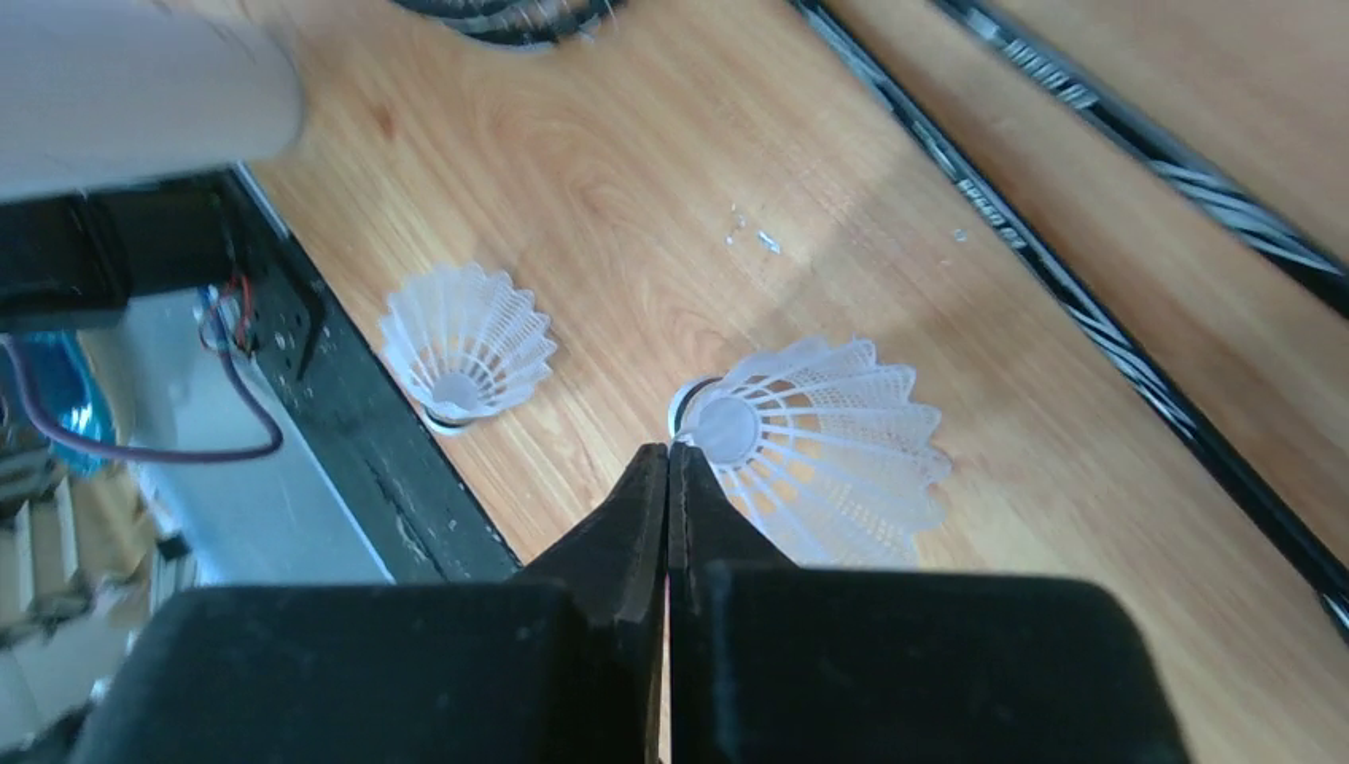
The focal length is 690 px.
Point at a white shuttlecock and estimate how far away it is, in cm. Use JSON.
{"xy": [807, 428], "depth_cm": 20.3}
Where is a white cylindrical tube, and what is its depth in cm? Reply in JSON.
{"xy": [147, 91], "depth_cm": 27.8}
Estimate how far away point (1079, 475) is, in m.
0.164
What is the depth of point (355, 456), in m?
0.401
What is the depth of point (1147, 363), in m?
0.140
